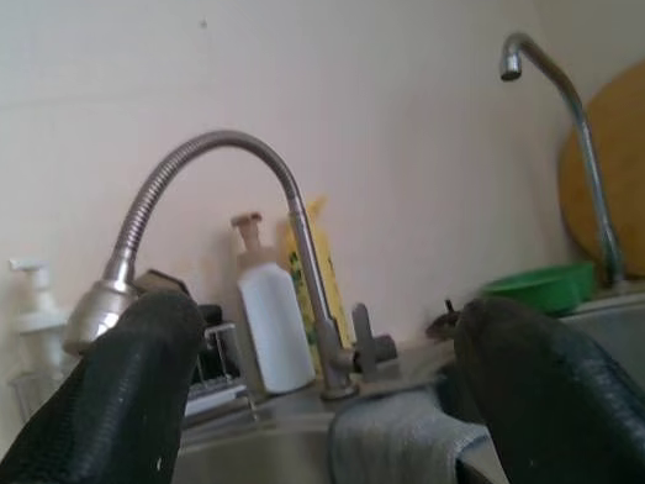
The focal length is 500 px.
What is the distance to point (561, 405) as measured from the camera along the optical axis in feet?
0.221

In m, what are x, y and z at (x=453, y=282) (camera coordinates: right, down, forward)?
(0.177, 0.055, 0.693)

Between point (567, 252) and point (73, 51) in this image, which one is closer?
point (73, 51)

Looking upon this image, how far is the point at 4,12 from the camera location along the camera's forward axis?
0.518 meters

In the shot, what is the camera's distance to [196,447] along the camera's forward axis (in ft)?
1.341

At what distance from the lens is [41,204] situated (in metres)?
0.495

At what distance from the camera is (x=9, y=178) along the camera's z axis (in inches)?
19.24

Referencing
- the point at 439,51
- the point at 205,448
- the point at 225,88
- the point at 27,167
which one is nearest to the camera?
the point at 205,448

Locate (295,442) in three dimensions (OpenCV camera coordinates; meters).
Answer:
(-0.022, 0.165, 0.407)

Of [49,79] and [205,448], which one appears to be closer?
[205,448]

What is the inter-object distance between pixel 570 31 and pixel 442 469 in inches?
32.02

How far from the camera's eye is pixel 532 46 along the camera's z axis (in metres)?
0.680

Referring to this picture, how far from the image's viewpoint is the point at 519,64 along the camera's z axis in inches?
23.68

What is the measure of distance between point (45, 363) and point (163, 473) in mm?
426

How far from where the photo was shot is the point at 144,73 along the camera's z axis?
0.567 m

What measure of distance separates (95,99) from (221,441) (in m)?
0.381

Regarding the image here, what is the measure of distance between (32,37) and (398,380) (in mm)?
512

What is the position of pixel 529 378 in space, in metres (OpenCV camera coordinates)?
(0.030, 0.020, 0.075)

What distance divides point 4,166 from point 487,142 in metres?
0.663

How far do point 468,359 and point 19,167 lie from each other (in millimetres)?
527

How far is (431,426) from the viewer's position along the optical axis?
353 mm

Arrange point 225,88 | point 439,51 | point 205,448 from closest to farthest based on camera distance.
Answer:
point 205,448 < point 225,88 < point 439,51
